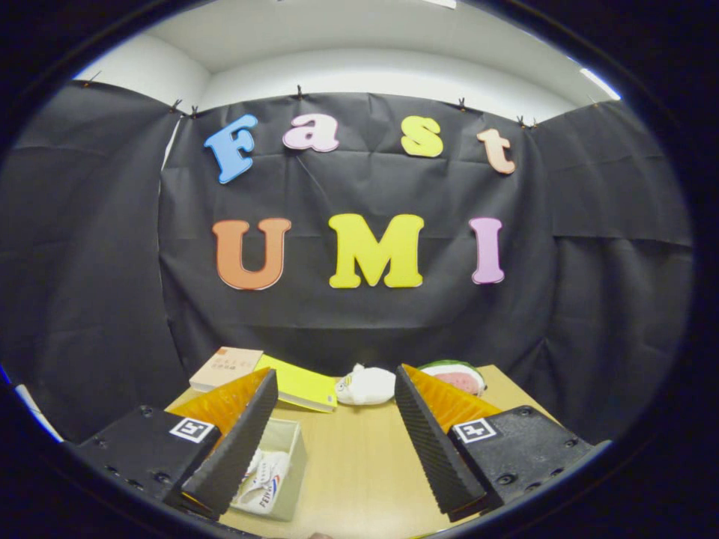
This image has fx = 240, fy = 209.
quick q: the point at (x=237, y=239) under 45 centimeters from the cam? No.
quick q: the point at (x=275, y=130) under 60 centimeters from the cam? No.
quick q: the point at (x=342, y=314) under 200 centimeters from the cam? Yes.
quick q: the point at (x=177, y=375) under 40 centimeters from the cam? No.
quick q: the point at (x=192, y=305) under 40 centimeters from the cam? No.
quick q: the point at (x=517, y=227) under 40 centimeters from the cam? No.
